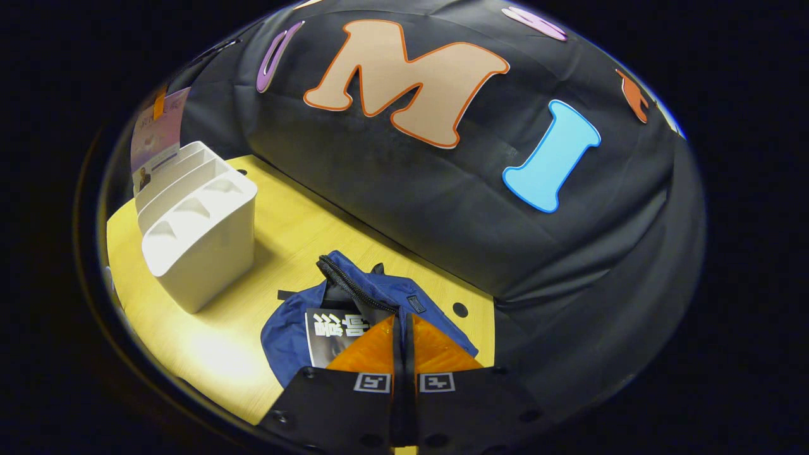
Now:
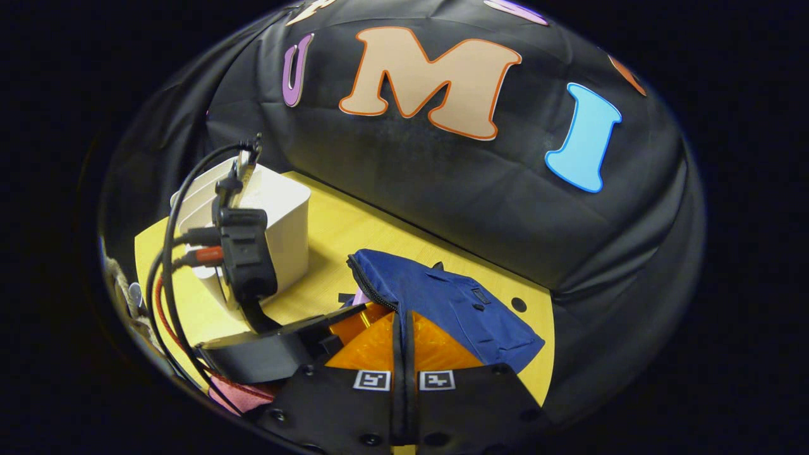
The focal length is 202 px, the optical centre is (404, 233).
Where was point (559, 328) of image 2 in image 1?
[500, 334]
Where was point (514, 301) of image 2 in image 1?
[456, 305]
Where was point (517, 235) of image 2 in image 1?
[463, 243]
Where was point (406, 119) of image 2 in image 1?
[368, 117]
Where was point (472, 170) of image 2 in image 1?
[425, 176]
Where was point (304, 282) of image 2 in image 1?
[250, 277]
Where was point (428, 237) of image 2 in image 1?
[376, 236]
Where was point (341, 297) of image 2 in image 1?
[281, 294]
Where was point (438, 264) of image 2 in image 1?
[379, 265]
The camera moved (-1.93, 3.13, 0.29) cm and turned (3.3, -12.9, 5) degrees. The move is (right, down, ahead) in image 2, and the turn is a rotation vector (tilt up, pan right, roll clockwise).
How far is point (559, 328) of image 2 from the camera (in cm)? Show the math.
Same point in image 1: (500, 334)
Lens distortion: too large to triangulate
Depth ≈ 45.3 cm
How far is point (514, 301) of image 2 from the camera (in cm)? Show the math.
Same point in image 1: (456, 305)
Lens distortion: too large to triangulate
Depth ≈ 43.3 cm
